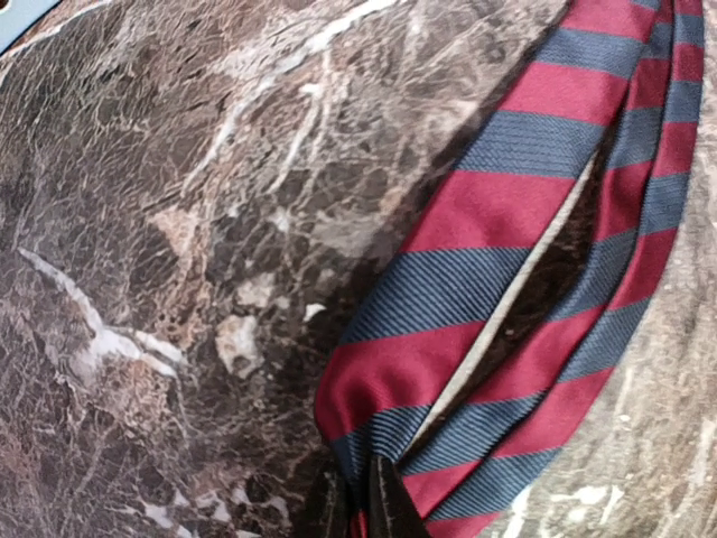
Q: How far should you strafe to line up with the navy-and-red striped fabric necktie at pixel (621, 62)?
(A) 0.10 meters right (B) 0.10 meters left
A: (A) 0.10 meters right
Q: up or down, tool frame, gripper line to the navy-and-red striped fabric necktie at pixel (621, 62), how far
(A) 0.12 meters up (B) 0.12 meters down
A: (A) 0.12 meters up
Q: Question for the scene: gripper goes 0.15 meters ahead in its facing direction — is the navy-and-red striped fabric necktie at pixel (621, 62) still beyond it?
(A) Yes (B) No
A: (B) No
